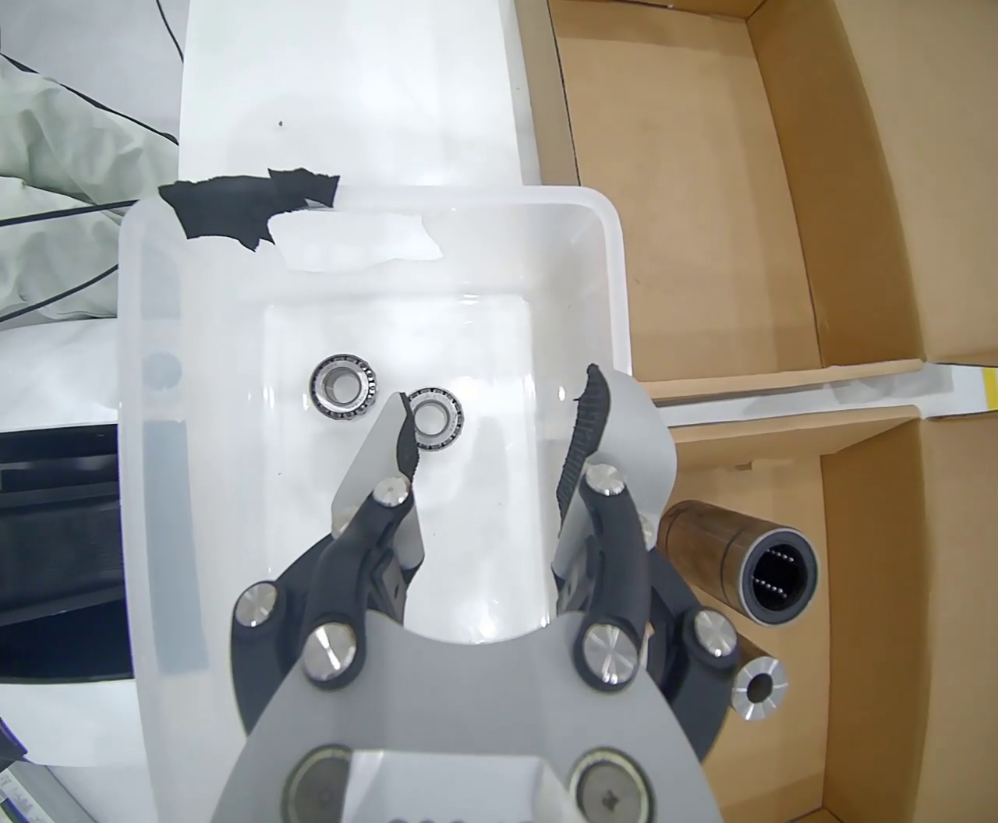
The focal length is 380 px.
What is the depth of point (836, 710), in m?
0.238
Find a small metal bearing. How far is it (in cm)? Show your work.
Pixel: (337, 401)
Endpoints: (309, 386), (376, 386)
Apparent size = 376 - 309 = 67 px
True size ~ 3.7 cm
Depth = focal length * true size / apparent size = 380 * 3.7 / 67 = 21.0 cm
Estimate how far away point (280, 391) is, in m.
0.224
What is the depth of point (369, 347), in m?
0.232
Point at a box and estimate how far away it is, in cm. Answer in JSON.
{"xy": [795, 164], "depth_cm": 25.9}
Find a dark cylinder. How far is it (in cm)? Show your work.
Pixel: (770, 584)
Endpoints: (714, 596), (760, 519)
Apparent size = sqrt((760 - 714)**2 + (596 - 519)**2) = 90 px
True size ~ 4.7 cm
Depth = focal length * true size / apparent size = 380 * 4.7 / 90 = 19.8 cm
